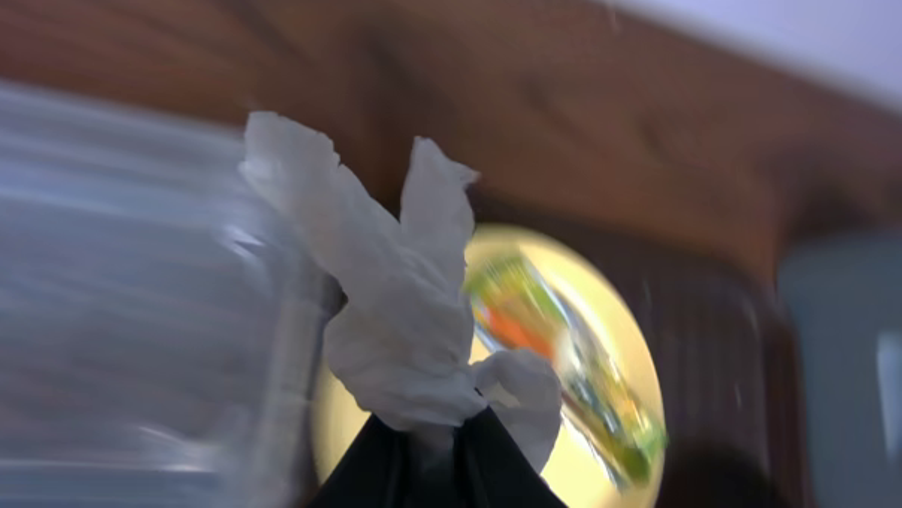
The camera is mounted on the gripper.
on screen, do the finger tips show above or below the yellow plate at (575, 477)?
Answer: In the 2D image, the finger tips are above the yellow plate at (575, 477).
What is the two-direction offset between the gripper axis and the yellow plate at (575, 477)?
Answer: It's 0.081 meters right and 0.159 meters down.
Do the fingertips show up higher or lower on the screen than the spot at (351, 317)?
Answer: In the frame, the fingertips appear lower than the spot at (351, 317).
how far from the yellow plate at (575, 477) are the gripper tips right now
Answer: Close to 0.209 meters.
